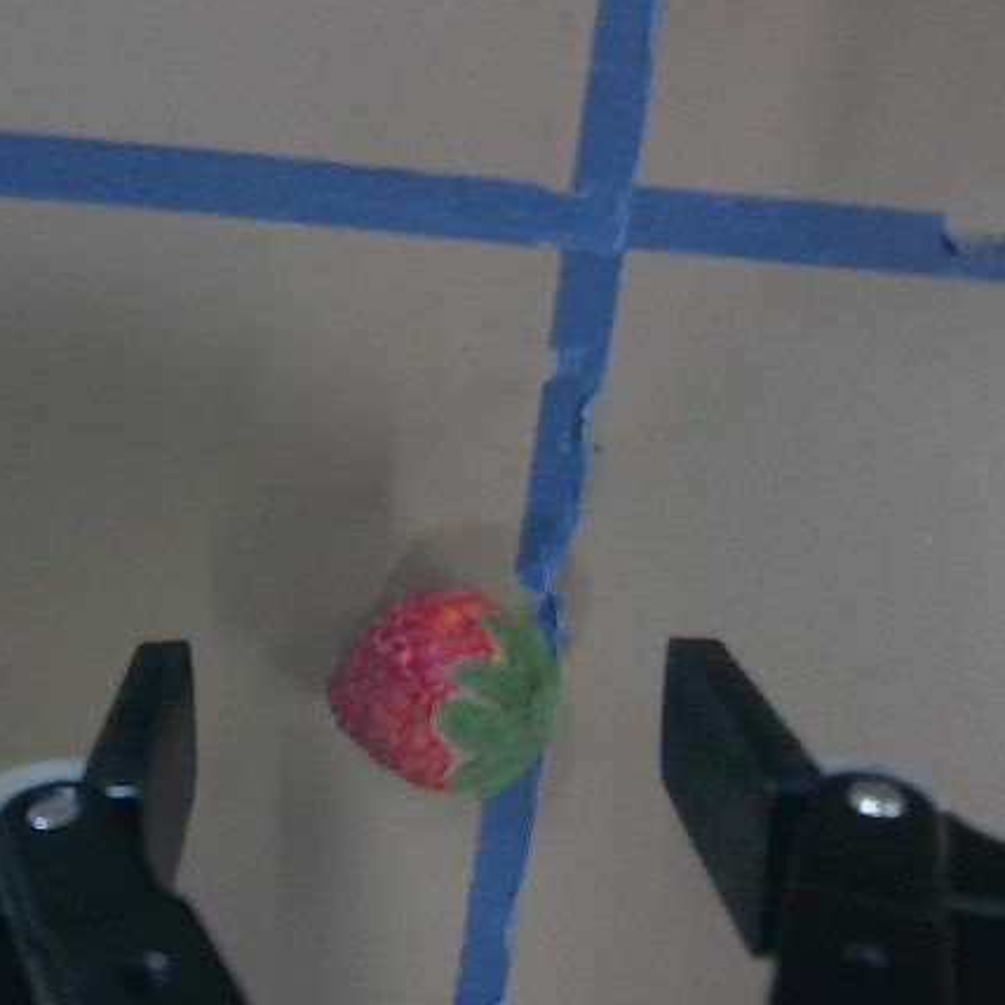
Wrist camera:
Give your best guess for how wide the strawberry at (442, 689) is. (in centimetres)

3.2 centimetres

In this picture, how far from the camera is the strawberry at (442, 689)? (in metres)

0.160 metres

